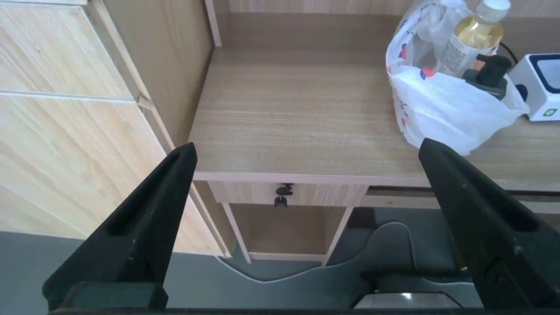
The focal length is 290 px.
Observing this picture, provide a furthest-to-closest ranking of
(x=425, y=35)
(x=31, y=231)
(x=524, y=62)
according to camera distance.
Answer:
(x=31, y=231)
(x=425, y=35)
(x=524, y=62)

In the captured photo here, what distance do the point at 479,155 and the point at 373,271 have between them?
705 mm

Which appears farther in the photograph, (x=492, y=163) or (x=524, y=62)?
(x=524, y=62)

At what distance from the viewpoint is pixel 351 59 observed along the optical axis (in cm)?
62.2

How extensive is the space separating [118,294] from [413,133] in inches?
18.05

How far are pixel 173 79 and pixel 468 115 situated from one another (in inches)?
18.15

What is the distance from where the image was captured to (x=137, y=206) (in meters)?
0.095

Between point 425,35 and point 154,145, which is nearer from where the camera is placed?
point 154,145

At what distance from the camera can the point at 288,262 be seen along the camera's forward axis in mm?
1087

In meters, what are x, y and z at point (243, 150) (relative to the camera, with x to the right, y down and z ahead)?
(-0.059, -0.025, 0.488)

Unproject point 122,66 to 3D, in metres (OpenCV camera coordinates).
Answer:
(-0.195, -0.124, 0.361)

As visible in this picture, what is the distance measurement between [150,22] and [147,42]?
3.0cm

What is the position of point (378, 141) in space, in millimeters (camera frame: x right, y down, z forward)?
(170, -41, 500)

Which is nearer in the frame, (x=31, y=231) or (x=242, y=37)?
(x=242, y=37)

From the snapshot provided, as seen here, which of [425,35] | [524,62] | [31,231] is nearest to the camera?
[524,62]

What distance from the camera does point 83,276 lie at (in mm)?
71

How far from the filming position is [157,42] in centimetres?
42.5

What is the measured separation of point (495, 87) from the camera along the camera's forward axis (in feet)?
1.430

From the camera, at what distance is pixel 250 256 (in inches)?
40.51

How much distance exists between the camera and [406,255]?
3.601ft

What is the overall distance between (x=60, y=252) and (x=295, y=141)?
116.4 cm

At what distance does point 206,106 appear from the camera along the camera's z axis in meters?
0.544

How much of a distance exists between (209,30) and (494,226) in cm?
65.4
